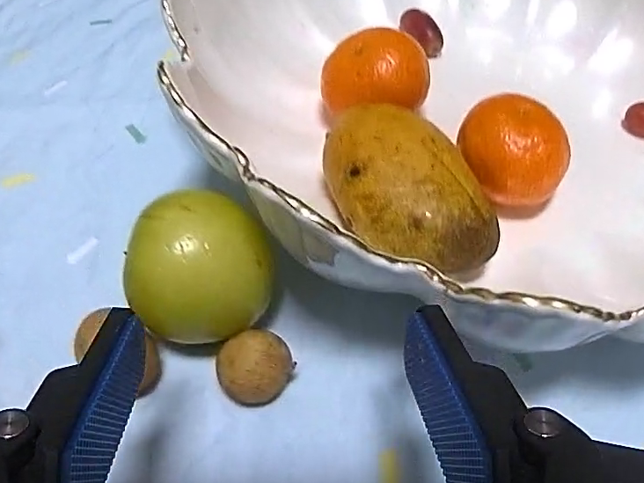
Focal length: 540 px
If you tore the picture into two strips with a vertical tear separating the yellow-brown mango from the small brown fruit at (x=253, y=364), which strip would the yellow-brown mango be on, the left or right strip?
Answer: right
Pushed sideways the short way to the frame's border, which border does the green apple hit, right or left?
Answer: left
If you stood in front of the camera looking at it, would the green apple be on your right?
Answer: yes
If this photo were flipped left to right, would the yellow-brown mango appear to the right or left of the small brown fruit at (x=253, y=364)?
Answer: left
